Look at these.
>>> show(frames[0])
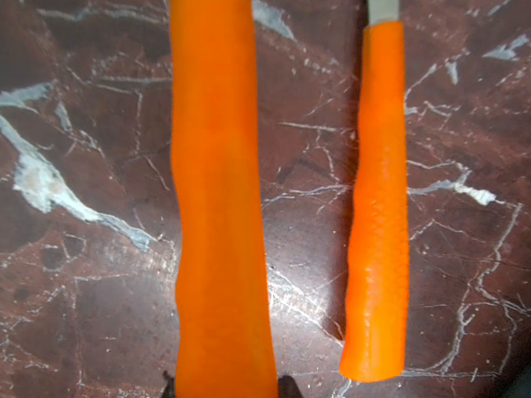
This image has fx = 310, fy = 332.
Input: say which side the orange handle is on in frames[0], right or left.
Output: right
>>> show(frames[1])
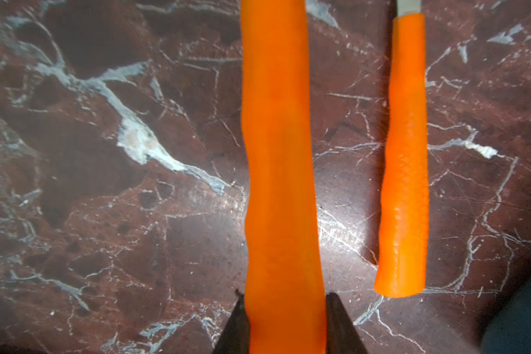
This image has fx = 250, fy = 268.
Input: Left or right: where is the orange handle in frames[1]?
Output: right
